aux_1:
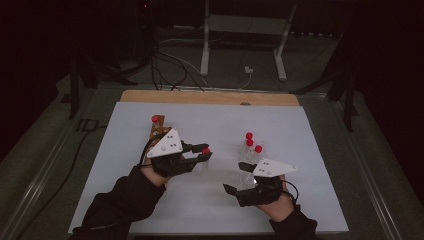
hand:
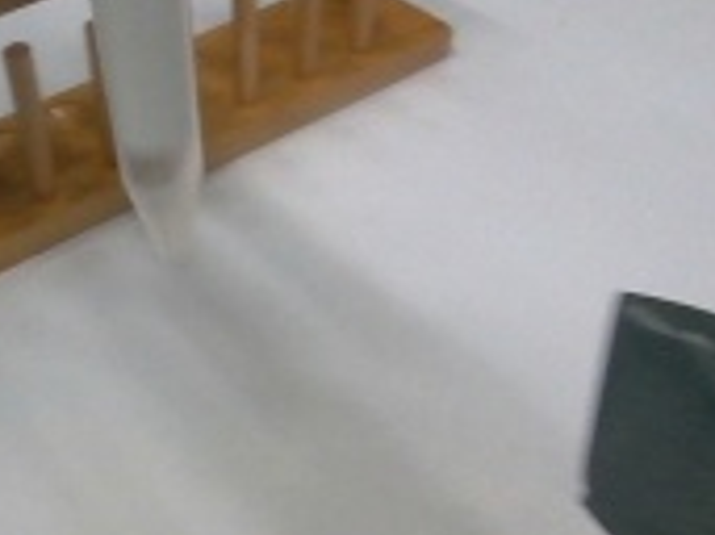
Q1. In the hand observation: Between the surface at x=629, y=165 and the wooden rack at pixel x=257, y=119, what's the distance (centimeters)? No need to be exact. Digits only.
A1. 14

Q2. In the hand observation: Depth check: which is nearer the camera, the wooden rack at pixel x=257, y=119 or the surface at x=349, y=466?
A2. surface at x=349, y=466

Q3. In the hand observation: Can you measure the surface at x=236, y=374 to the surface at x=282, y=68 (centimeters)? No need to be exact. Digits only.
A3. 15

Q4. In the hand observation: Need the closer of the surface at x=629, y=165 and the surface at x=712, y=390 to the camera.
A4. surface at x=712, y=390

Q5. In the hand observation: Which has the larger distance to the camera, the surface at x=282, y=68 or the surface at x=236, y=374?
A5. surface at x=282, y=68

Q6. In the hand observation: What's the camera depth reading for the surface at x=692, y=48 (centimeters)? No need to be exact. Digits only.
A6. 43

